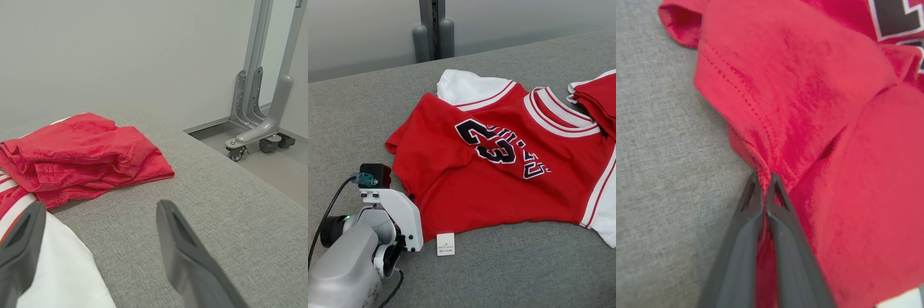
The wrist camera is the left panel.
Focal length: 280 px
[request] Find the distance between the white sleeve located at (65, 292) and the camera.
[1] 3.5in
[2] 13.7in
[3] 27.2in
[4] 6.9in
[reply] [4] 6.9in
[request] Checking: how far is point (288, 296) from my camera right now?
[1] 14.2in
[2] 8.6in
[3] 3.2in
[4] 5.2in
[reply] [2] 8.6in
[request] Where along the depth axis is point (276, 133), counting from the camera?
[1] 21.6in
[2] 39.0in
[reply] [2] 39.0in
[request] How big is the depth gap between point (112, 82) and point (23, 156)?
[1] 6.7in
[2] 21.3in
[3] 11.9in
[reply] [2] 21.3in
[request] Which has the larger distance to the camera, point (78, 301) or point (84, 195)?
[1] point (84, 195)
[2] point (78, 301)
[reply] [1] point (84, 195)
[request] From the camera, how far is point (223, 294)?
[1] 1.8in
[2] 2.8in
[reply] [2] 2.8in
